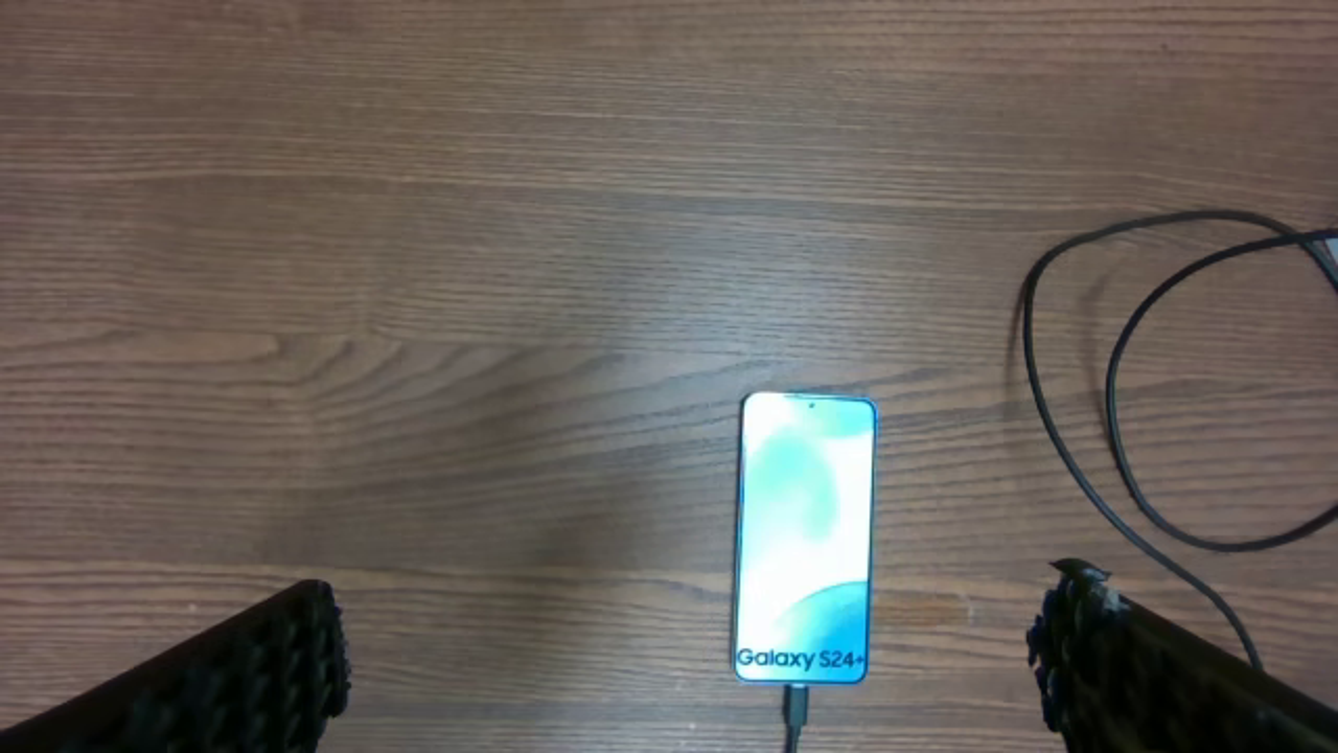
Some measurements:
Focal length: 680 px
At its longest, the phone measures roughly 6.2 inches.
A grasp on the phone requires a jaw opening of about 2.9 inches.
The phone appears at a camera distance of 14.8 inches.
